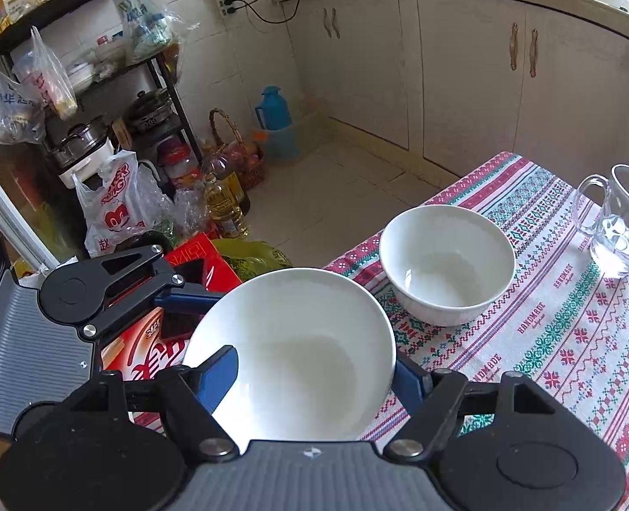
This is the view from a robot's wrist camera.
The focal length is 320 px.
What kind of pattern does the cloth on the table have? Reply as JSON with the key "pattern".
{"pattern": "striped bands with small geometric motifs"}

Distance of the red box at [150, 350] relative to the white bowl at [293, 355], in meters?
0.382 metres

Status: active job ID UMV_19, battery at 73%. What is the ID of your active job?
It's UMV_19.

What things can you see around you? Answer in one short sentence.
I can see bowls, a glass pitcher, a table with a cloth, a shelf with pots, plastic bags, bottles, a basket and cabinets.

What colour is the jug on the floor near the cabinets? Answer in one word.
Blue

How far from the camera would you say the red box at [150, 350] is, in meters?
0.435 metres

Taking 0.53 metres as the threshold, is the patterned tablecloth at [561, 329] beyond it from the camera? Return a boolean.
False

